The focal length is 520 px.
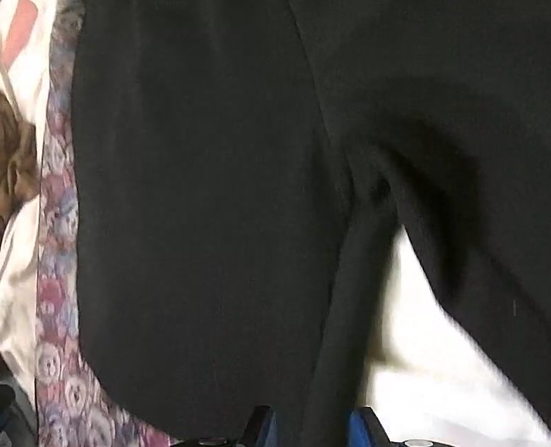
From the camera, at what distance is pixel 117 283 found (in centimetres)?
31.6

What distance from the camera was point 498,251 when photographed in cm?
13.8

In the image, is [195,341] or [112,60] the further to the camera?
[112,60]

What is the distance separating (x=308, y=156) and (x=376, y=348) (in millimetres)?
79

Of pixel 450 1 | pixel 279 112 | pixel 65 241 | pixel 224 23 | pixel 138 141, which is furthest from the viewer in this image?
pixel 65 241

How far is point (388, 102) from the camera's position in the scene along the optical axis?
0.565ft

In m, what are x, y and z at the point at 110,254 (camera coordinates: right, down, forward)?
(-0.107, 0.018, 0.327)

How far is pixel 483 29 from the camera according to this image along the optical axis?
15.1 cm

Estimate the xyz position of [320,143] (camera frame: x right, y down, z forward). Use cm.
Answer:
(1.7, -3.1, 20.0)

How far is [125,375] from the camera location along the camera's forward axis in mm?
299

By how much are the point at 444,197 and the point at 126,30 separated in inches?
10.51

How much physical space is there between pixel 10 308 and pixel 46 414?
0.366 ft

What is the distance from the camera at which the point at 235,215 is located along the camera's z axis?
23.8 cm

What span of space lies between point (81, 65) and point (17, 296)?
218 mm

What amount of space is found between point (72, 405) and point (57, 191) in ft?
0.584

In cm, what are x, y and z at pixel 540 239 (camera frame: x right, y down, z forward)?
(7.1, 0.3, 12.7)

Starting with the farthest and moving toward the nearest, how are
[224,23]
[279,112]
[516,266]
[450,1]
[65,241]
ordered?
[65,241] > [224,23] > [279,112] > [450,1] > [516,266]

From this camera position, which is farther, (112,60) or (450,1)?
(112,60)

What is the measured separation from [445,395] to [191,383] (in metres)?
0.135

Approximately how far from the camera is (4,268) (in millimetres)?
463

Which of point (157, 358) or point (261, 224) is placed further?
point (157, 358)

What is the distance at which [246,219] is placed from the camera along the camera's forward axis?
0.231m

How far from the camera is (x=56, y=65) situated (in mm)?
409
